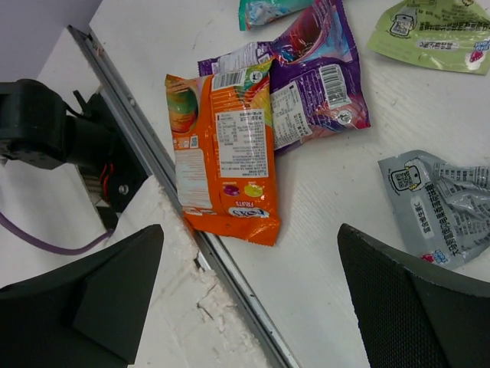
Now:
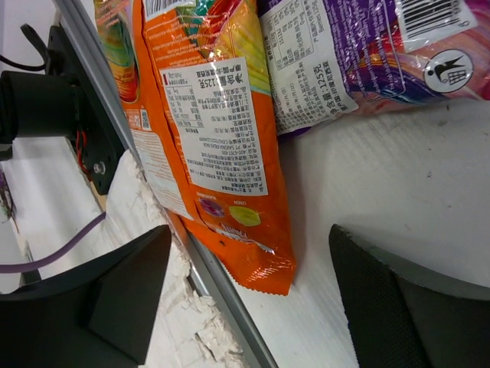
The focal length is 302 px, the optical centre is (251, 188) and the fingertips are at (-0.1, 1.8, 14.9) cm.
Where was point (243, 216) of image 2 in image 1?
[253, 191]
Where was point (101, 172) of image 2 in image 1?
[123, 193]
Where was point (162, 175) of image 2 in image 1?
[195, 177]
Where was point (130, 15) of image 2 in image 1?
[200, 88]
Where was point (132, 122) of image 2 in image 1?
[180, 145]
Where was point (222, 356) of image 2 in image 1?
[220, 312]
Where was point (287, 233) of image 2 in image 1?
[275, 203]
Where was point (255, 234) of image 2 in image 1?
[258, 203]
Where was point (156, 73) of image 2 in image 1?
[212, 115]
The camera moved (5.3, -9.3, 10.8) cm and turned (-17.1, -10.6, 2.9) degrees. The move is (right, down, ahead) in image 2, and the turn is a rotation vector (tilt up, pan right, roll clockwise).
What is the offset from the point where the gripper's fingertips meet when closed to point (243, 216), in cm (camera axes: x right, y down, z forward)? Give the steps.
Same point in image 1: (253, 191)
Lens distortion: small
With the camera's turn undone = (253, 191) rotated by (17.1, 10.6, -2.9) degrees = (309, 96)
Disparity in y = 96 − 216 = -120 px
Pixels from centre = 96 − 188 = -92 px
Depth = (focal length × move down − pixels from centre × move ahead) ÷ disparity = (302 × (-9.3) − (-92) × 10.8) ÷ (-120) = (-2808.6 − (-993.6)) ÷ (-120) = -1815 ÷ (-120) = 15.1 cm
Right of the camera = (x − centre x) × depth ÷ focal length = (243 − 251) × 15.1 ÷ 302 = -0.4 cm
Down from the camera = (y − centre y) × depth ÷ focal length = (216 − 188) × 15.1 ÷ 302 = 1.4 cm
Offset = (right, down, depth) − fingertips = (-0.4, 1.4, 15.1) − (-0.1, 1.8, 14.9) = (-0.3, -0.4, 0.2) cm
Between the fingers? yes
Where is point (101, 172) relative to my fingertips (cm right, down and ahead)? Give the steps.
Same point in image 1: (123, 193)
Lens distortion: small
With the camera's turn undone = (123, 193) rotated by (17.1, 10.6, -2.9) degrees = (180, 108)
Disparity in x = 180 − 101 = 79 px
Pixels from centre = 180 − 251 = -71 px
Depth = (focal length × move right − pixels from centre × move ahead) ÷ disparity = (302 × 5.3 − (-71) × 10.8) ÷ 79 = (1600.6 − (-766.8)) ÷ 79 = 2367.4 ÷ 79 = 30.0 cm
Right of the camera = (x − centre x) × depth ÷ focal length = (101 − 251) × 30.0 ÷ 302 = -14.9 cm
Down from the camera = (y − centre y) × depth ÷ focal length = (172 − 188) × 30.0 ÷ 302 = -1.6 cm
Offset = (right, down, depth) − fingertips = (-14.9, -1.6, 30.0) − (-0.1, 1.8, 14.9) = (-14.8, -3.4, 15.1) cm
Between the fingers? no
